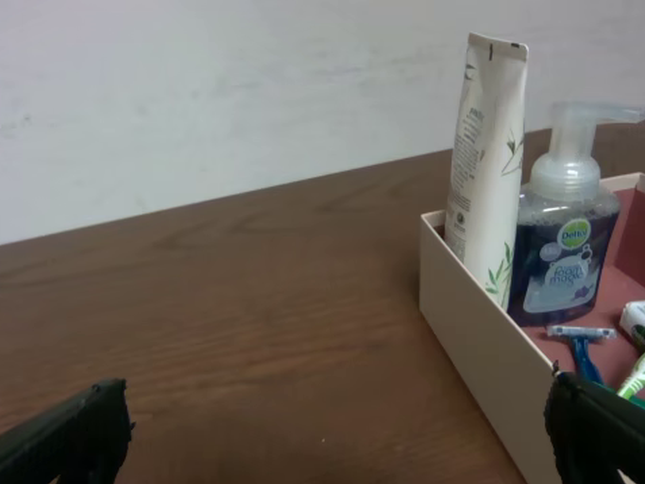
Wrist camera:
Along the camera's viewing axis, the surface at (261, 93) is 22.1 inches out.
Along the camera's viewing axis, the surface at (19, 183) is 20.9 inches out.
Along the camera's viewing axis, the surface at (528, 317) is 13.0 inches out.
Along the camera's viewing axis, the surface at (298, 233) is 20.0 inches out.
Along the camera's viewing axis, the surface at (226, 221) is 21.7 inches out.
